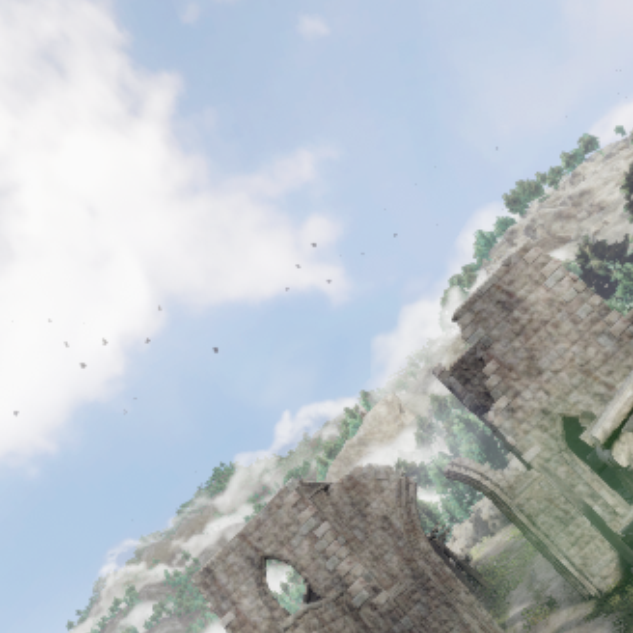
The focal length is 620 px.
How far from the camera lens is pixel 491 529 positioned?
67336 millimetres

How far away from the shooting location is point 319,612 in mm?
19090

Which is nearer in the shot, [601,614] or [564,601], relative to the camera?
[601,614]

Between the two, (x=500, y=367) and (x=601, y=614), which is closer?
(x=601, y=614)

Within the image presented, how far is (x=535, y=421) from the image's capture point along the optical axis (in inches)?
857

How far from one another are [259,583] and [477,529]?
59472mm

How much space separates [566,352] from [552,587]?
10457 millimetres

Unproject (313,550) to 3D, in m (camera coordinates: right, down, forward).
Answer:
(-0.10, 9.13, 22.74)

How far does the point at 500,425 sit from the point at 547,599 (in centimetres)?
812

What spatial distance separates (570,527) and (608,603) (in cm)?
287

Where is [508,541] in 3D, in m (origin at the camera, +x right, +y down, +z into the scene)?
(15.18, 17.86, 45.64)

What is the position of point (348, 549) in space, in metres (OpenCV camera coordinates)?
(1.22, 8.90, 22.27)

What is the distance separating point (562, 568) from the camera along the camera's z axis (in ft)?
65.7

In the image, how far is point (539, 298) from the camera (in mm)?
23129

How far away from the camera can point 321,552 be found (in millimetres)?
22603

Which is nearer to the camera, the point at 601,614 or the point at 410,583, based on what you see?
the point at 601,614

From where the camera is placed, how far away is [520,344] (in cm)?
2285

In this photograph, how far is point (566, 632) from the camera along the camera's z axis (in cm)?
1865

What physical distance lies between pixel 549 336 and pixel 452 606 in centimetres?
1055

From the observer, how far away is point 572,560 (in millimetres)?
19702

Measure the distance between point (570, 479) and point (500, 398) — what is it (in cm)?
381
